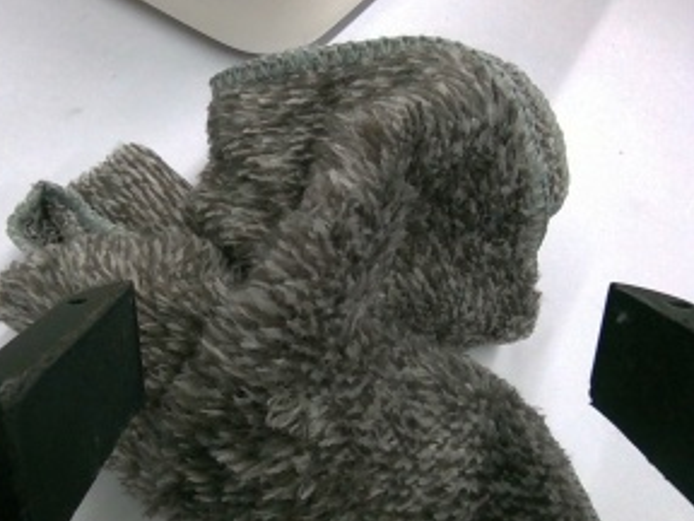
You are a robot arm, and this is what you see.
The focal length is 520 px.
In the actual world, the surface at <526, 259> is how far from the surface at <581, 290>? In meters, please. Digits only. 0.060
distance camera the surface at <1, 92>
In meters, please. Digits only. 0.189
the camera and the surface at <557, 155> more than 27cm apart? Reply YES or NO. NO
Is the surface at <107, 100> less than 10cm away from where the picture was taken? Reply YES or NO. NO
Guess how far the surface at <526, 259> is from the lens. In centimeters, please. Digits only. 13.7
